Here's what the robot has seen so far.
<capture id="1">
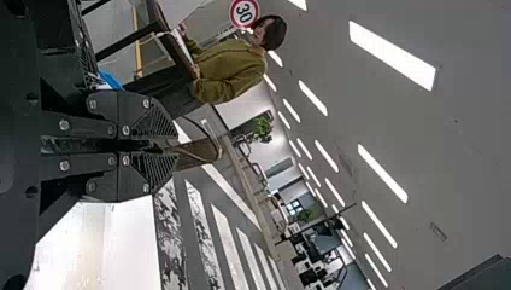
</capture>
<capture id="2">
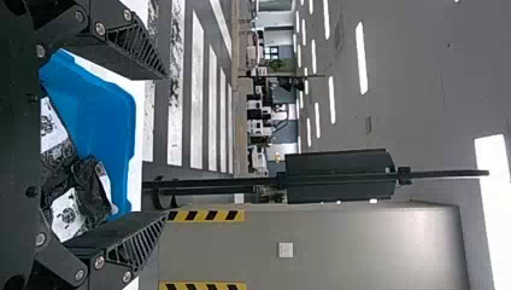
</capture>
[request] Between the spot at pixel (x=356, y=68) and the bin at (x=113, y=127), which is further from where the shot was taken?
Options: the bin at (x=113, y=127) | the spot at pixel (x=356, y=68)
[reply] the spot at pixel (x=356, y=68)
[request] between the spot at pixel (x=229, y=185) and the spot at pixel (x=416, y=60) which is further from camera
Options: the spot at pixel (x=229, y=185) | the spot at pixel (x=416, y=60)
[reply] the spot at pixel (x=416, y=60)
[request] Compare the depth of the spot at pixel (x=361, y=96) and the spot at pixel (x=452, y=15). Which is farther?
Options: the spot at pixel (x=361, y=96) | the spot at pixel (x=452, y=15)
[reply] the spot at pixel (x=361, y=96)
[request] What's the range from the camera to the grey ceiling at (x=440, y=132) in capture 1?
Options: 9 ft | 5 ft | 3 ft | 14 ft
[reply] 9 ft
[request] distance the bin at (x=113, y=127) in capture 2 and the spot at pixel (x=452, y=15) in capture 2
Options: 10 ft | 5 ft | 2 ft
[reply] 10 ft
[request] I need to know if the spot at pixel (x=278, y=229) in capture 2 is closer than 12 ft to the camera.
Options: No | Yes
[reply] Yes
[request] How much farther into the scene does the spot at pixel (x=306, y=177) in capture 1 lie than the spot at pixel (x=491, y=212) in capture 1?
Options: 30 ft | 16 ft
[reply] 16 ft
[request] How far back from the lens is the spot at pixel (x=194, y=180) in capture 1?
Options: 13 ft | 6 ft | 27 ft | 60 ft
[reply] 13 ft
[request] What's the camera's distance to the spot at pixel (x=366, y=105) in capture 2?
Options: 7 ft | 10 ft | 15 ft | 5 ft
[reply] 15 ft
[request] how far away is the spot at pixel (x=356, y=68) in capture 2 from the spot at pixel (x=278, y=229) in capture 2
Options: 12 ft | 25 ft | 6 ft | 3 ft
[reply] 12 ft
